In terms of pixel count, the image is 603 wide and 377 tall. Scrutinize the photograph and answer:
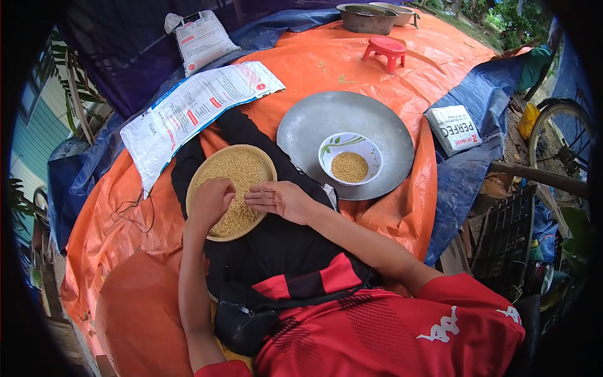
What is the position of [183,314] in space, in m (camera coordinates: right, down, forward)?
(-0.245, 0.259, 0.249)

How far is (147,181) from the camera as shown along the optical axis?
2.114 ft

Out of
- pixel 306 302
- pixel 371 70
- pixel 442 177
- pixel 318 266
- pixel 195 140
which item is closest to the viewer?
pixel 306 302

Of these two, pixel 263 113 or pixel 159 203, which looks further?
pixel 263 113

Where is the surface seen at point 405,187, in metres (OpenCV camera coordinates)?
(0.297, 0.018, 0.543)

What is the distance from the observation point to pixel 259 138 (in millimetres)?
552

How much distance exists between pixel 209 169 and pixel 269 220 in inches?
10.16

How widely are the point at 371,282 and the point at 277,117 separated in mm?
669

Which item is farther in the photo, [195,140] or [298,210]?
[195,140]

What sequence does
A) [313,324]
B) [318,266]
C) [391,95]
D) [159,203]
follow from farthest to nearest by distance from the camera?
[391,95], [159,203], [318,266], [313,324]

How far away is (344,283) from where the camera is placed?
1.031 feet

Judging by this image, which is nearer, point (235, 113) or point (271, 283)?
point (271, 283)

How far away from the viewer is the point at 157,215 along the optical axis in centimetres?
55.0

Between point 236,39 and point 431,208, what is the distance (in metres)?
1.575

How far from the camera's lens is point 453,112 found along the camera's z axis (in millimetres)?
628

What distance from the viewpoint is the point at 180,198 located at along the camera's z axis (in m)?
0.504

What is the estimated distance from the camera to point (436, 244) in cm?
40.7

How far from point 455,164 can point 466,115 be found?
0.350m

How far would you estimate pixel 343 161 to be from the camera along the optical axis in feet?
2.088

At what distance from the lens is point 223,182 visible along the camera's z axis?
352 millimetres

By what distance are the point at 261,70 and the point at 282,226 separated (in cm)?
81.4

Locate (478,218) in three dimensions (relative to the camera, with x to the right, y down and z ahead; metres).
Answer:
(0.628, 0.133, 0.494)

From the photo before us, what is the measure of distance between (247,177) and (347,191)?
0.964 ft
